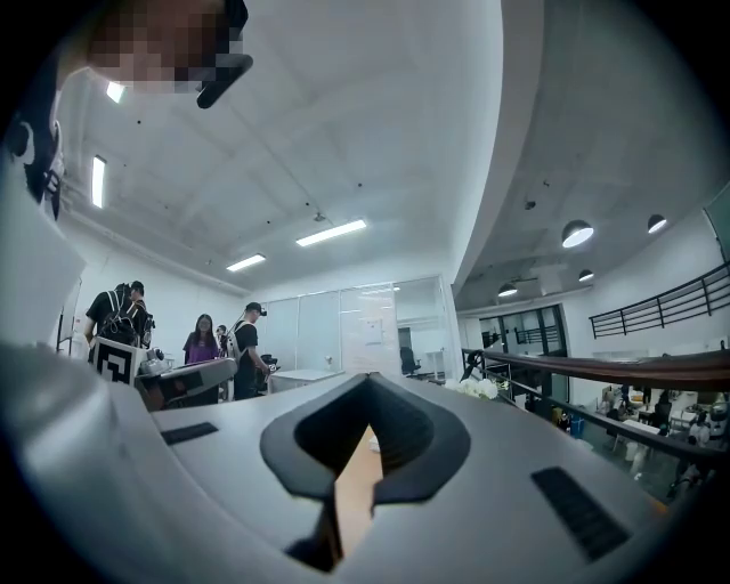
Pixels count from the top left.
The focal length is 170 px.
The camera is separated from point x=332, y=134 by 189.7cm.
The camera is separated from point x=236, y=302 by 468.1cm.
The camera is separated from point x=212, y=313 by 391.4cm.
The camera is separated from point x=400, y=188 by 278.5cm.
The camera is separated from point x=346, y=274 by 384.2cm.
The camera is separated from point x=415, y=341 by 599.7cm.
